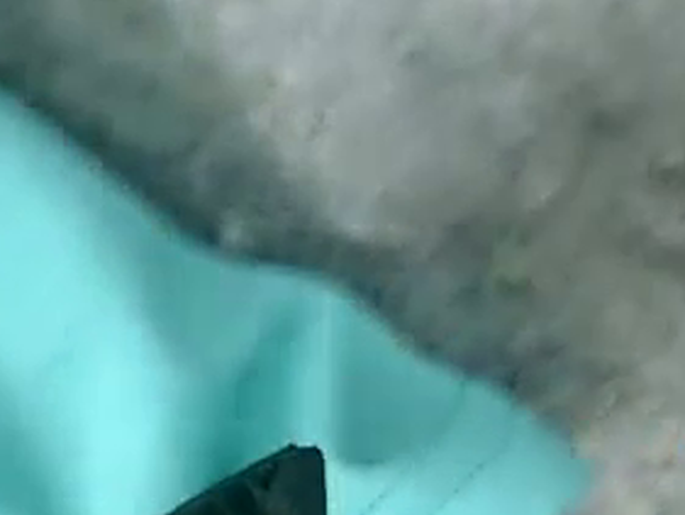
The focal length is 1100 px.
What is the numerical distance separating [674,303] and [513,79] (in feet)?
0.113

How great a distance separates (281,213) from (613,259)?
4.0cm

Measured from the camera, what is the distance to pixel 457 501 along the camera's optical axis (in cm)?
13.6

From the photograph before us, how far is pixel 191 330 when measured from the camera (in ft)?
0.416

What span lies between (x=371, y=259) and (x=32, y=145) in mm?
40

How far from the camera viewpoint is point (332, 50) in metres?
0.122

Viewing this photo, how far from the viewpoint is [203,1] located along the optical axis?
0.121m

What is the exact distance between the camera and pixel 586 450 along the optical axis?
0.141m

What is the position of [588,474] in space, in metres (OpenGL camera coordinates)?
(0.032, -0.029, -0.143)

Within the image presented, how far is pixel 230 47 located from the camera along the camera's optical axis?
0.122 meters

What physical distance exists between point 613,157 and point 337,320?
0.122 feet

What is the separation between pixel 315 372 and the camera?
0.423 feet

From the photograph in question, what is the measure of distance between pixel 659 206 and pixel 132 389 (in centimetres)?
6.4

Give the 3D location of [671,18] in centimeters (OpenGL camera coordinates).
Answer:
(3.5, 2.6, -11.8)

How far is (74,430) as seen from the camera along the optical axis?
12.8 centimetres

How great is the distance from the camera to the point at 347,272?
0.133 metres

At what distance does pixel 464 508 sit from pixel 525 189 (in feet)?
0.135

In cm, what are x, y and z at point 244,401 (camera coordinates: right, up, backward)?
(-1.1, -1.7, -12.8)
